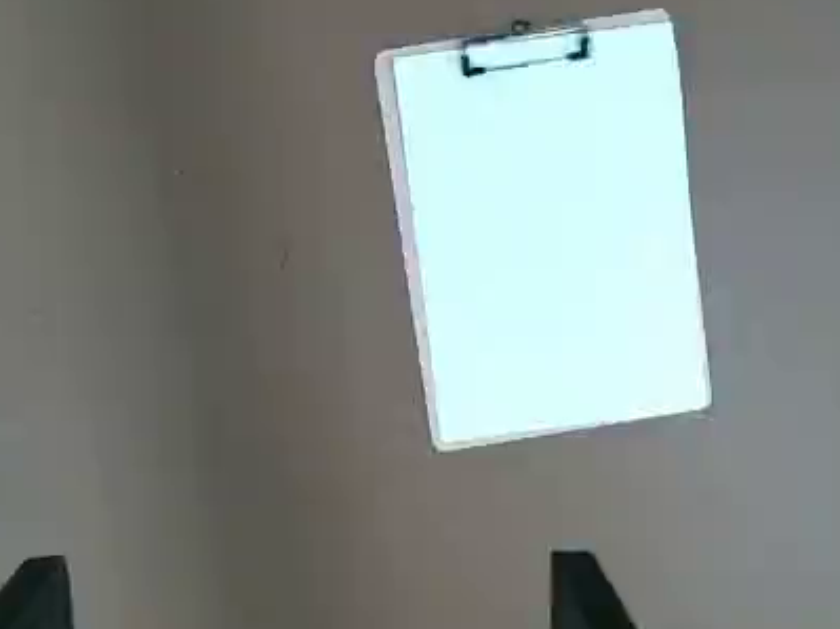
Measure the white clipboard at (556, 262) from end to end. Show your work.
Real size: about 30.4 cm
Edge pixels: (522, 35), (581, 428)
Size in pixels = sqrt((581 - 522)^2 + (428 - 35)^2) = 397 px
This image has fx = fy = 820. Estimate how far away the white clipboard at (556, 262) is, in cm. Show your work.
Depth = focal length * real size / size in pixels = 820 * 30.4 / 397 = 62.8 cm
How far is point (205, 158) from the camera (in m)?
0.61
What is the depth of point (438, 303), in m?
0.62
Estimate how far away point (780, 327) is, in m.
0.63
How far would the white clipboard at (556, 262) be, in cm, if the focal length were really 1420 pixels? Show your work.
Depth = focal length * real size / size in pixels = 1420 * 30.4 / 397 = 108.7 cm
